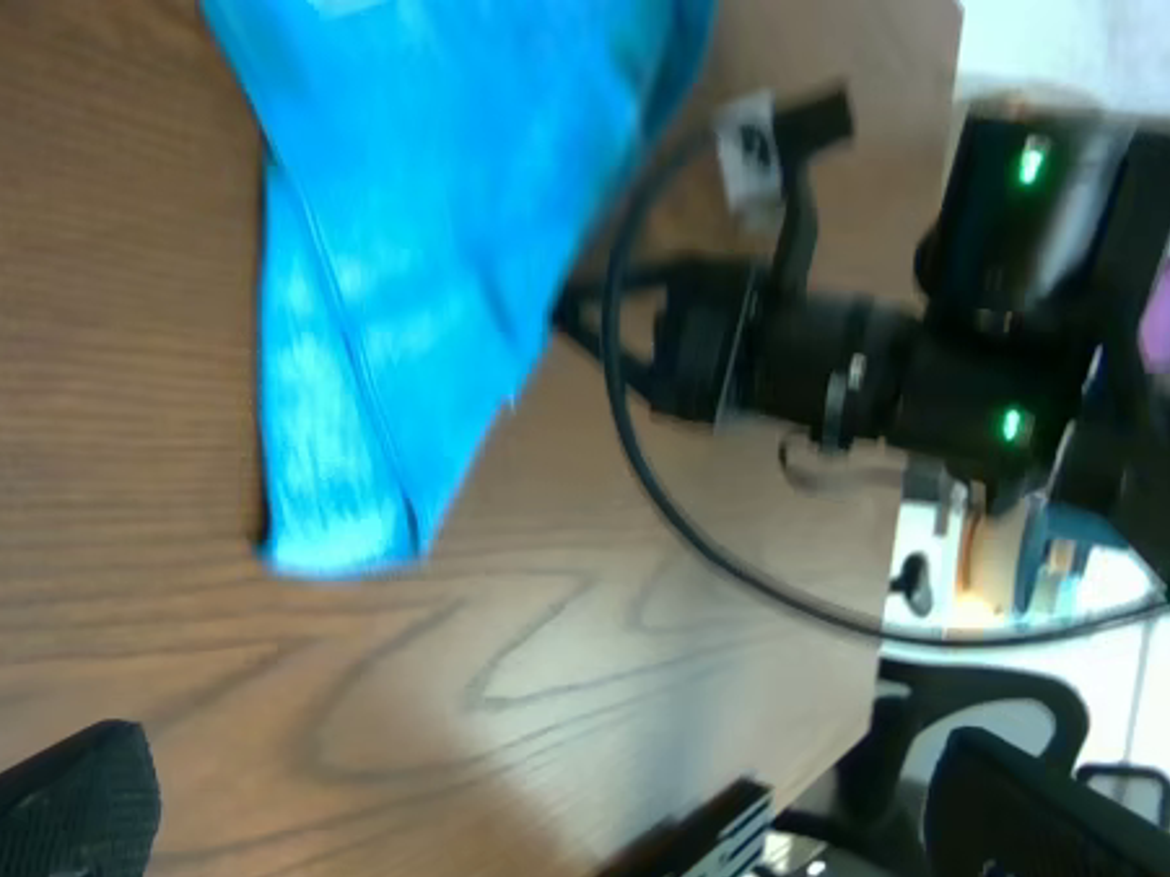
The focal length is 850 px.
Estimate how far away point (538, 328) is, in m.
0.376
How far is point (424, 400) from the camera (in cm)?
32.9
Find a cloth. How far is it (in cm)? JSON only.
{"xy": [460, 115], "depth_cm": 32.0}
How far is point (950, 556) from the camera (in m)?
1.225
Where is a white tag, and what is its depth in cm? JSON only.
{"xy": [748, 156], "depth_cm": 32.4}
